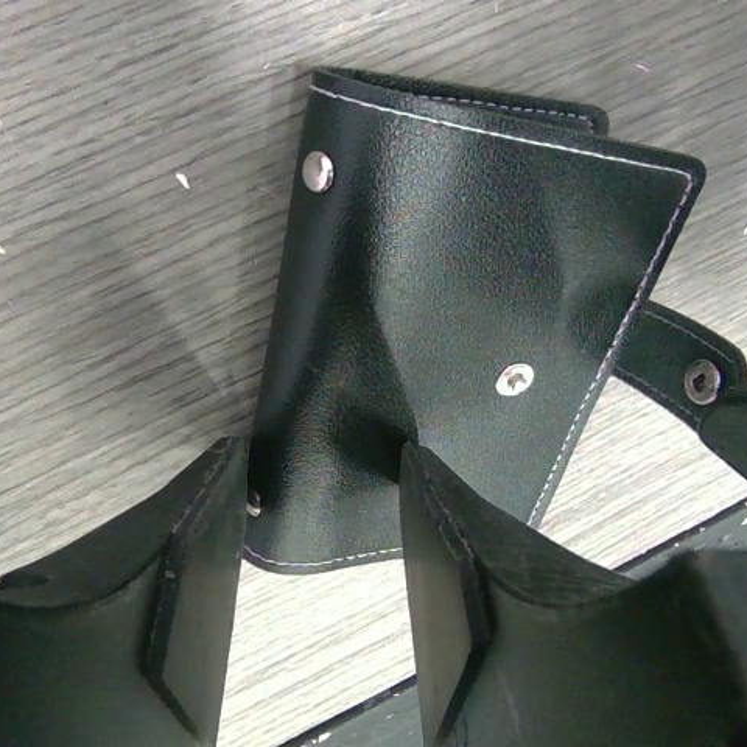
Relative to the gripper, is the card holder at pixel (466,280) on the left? No.
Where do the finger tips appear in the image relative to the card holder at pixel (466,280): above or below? In the image, the finger tips are below the card holder at pixel (466,280).
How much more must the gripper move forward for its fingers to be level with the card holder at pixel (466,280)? 0.015 metres in the pointing direction.
